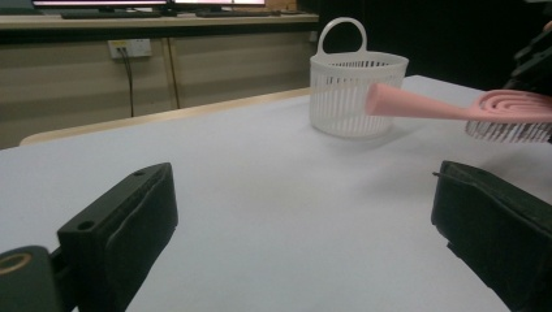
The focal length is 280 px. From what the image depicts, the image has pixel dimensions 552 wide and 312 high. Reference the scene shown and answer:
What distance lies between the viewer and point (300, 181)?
0.943ft

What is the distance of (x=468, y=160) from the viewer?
1.092 feet

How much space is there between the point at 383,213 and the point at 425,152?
0.145m

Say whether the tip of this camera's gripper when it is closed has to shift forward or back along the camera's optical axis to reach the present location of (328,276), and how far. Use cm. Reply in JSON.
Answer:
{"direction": "forward", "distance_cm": 7.8}

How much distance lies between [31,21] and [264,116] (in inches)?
48.48

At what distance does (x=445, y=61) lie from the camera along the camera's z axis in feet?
3.306

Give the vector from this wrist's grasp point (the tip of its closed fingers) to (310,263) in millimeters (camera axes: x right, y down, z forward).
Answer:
(14, 69, 87)

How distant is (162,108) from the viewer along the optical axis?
4.862 feet

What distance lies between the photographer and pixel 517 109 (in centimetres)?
26.1

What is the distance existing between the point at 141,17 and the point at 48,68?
0.476 m

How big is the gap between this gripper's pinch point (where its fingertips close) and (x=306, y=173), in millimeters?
189

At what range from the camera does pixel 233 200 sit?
0.258 meters

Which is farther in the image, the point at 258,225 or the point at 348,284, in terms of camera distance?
the point at 258,225

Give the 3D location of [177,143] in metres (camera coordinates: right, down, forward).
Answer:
(-0.124, -0.016, 0.353)

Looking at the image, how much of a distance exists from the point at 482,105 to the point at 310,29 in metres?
1.312

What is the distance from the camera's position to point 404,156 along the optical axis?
1.106 feet

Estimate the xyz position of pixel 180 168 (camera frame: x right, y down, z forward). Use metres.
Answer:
(-0.104, 0.013, 0.304)

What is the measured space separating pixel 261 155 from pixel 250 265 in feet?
0.510

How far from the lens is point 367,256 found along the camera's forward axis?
20.5 centimetres

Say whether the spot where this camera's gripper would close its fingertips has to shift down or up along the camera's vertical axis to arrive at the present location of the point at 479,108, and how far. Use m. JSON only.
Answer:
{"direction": "up", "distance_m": 0.053}

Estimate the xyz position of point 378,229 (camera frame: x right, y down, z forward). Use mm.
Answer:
(83, 60, 230)

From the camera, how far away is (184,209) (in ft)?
0.809

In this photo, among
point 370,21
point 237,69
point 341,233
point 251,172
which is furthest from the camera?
point 237,69

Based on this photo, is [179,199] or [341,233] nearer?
[341,233]

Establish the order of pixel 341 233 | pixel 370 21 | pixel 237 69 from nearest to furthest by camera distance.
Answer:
pixel 341 233 < pixel 370 21 < pixel 237 69

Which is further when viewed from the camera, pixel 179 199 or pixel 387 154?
pixel 387 154

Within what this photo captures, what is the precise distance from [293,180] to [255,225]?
0.244ft
